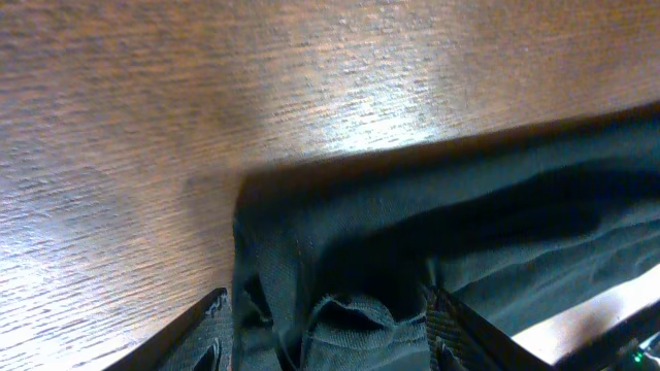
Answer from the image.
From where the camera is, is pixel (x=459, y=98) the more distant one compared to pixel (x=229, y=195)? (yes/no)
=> Yes
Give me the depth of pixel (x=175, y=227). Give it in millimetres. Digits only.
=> 105
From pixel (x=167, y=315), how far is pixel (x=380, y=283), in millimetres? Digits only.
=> 80
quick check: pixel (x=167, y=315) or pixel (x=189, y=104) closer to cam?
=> pixel (x=189, y=104)
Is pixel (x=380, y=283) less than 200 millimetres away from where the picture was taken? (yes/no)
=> Yes
